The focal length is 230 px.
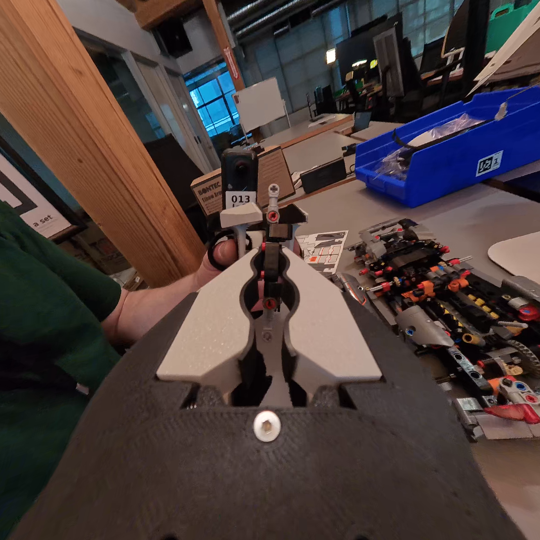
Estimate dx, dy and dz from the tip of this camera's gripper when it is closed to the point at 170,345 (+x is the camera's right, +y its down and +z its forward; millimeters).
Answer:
(-32, 39, -81)

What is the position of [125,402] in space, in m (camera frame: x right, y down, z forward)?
(-0.036, 0.033, 0.057)

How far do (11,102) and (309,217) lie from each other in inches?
27.32

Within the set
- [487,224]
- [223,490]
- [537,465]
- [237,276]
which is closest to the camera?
[223,490]

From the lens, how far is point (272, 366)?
10.63 inches

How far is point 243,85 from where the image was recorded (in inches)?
165.67

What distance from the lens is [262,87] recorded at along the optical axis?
391.7 centimetres

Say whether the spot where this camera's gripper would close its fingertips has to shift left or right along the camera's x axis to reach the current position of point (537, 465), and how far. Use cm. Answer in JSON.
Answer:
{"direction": "right", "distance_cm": 17.0}

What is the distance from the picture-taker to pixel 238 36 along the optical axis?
4874 mm

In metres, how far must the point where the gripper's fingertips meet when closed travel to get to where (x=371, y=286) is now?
0.216

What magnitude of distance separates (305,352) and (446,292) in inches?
9.01

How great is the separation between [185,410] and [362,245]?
0.342 meters

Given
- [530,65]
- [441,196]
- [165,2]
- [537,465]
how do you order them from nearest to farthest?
[537,465] → [530,65] → [441,196] → [165,2]

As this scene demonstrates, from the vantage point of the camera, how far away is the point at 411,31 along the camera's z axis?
193.80 inches

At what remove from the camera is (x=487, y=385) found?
163mm

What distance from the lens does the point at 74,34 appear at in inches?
21.07

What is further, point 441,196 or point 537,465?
point 441,196

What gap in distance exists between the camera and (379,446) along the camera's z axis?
4.7 centimetres

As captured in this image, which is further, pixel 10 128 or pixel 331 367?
pixel 10 128

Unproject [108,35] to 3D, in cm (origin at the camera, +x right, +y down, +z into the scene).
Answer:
(-206.8, -300.4, 290.0)

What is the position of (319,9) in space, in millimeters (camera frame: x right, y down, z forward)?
(1079, -5725, 4983)

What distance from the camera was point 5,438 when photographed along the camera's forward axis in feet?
0.685

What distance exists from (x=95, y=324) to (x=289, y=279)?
352mm

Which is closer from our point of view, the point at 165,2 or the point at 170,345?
the point at 170,345

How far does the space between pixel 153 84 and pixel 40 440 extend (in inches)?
206.31

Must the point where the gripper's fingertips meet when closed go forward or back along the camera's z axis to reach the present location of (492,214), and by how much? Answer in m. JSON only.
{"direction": "forward", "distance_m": 0.185}

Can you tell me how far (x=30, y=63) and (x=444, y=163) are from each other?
0.802 meters
